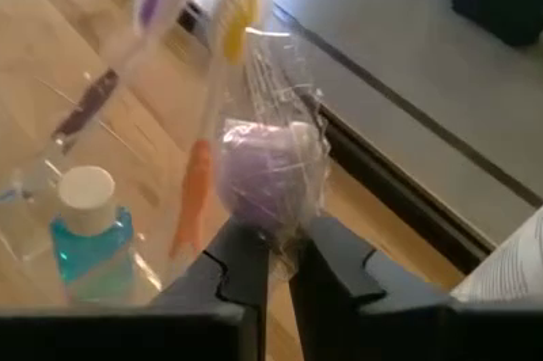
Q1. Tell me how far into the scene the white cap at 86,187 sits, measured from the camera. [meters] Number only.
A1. 0.18

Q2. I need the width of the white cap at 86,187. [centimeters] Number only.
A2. 2

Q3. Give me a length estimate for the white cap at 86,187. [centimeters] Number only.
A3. 3

